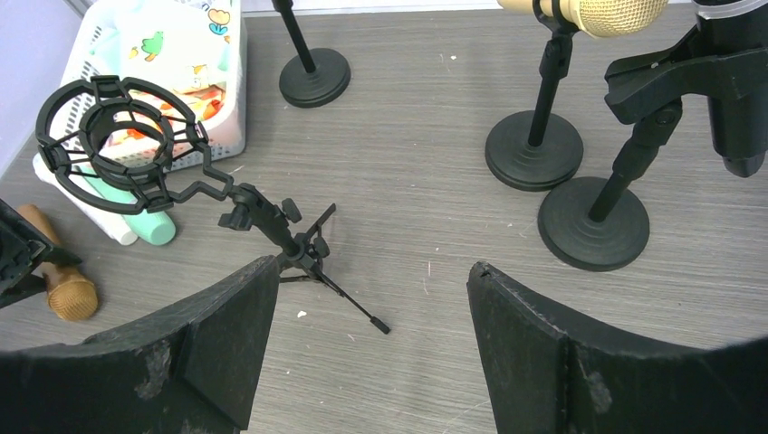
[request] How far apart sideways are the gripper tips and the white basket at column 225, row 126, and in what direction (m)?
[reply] left: 0.19 m
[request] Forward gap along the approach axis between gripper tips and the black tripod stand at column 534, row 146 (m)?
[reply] 0.28 m
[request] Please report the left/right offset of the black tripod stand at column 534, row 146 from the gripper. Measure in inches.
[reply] right: 7 in
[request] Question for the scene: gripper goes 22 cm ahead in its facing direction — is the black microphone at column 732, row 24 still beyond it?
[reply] no
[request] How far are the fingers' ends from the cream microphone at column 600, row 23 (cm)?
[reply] 23 cm
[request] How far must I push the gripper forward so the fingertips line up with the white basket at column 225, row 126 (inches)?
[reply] 12 in
